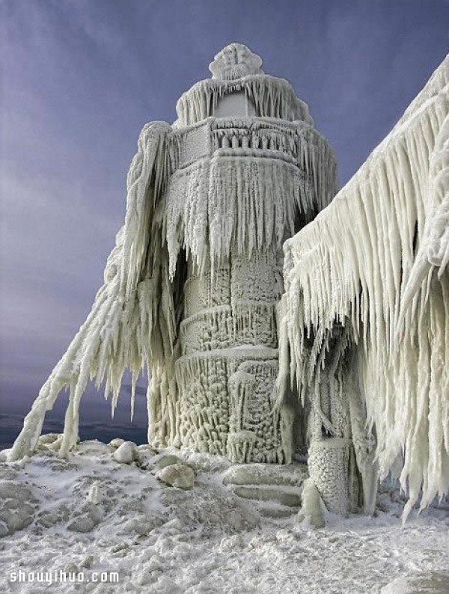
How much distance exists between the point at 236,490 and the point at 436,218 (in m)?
6.22

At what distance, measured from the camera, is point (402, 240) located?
14.6ft

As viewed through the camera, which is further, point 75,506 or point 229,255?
point 229,255

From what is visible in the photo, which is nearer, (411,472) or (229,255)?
(411,472)

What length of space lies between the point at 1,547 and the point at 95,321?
480 centimetres

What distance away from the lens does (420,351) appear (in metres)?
4.10

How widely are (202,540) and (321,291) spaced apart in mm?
3678

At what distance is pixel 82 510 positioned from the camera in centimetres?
663

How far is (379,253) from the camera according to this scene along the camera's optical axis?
486 centimetres

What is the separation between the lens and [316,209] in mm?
11055

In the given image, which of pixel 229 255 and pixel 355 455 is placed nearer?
pixel 355 455

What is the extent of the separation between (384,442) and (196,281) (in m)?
5.77

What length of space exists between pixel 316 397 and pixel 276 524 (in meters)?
2.10

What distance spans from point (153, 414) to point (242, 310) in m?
3.57

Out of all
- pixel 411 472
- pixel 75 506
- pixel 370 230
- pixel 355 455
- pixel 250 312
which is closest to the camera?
pixel 411 472

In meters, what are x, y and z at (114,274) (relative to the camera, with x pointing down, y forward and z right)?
(-0.49, 10.90, -2.46)

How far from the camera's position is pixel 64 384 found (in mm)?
9000

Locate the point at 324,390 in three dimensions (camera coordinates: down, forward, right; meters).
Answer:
(1.59, 8.34, 1.70)

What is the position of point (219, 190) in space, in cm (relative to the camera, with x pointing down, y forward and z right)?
(-219, 1004, -10)

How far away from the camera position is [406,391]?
14.1ft

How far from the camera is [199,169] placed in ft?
34.1

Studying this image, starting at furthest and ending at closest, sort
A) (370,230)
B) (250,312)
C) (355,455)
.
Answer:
(250,312), (355,455), (370,230)

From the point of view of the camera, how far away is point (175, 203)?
10539mm
